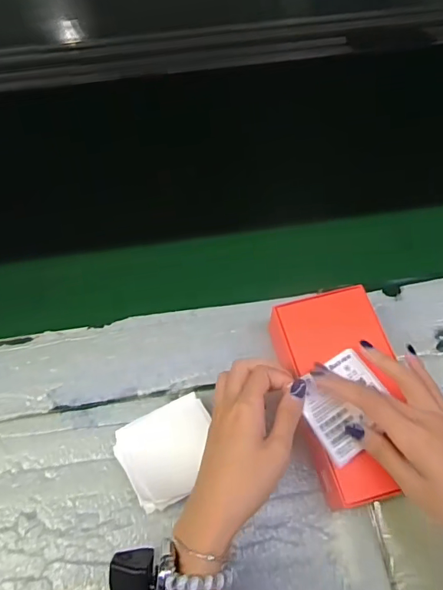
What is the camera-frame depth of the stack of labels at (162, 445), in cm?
41.5
